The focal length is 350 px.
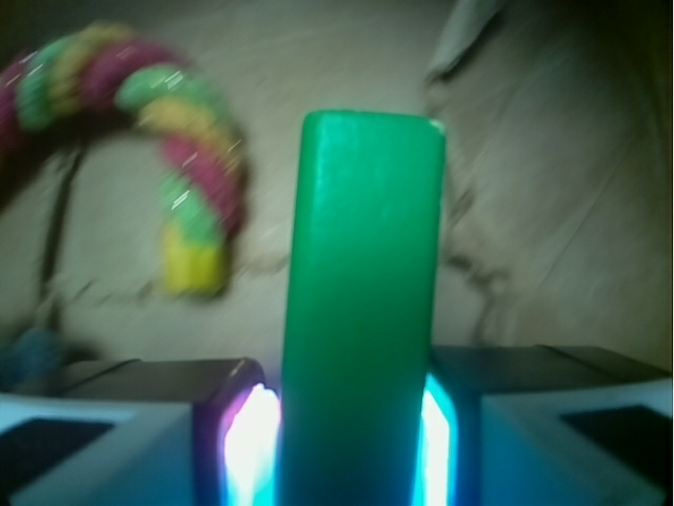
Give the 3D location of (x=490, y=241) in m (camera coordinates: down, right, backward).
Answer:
(-0.004, 0.038, -0.076)

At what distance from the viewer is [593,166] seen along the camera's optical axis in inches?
2.93

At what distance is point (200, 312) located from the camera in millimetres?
82

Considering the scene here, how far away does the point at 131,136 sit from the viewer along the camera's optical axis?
0.089m

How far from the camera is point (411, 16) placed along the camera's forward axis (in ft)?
0.276

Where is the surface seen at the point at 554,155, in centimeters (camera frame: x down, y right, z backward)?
(-2.3, 5.3, -7.6)

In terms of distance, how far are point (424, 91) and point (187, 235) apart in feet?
0.211

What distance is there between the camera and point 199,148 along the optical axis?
0.236 feet

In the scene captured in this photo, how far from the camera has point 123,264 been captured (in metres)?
0.085

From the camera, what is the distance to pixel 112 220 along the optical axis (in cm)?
8.7

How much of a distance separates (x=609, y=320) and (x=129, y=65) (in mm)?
119

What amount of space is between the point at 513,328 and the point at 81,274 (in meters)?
0.105

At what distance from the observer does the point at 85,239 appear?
8.7cm

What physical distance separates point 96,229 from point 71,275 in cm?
1.4
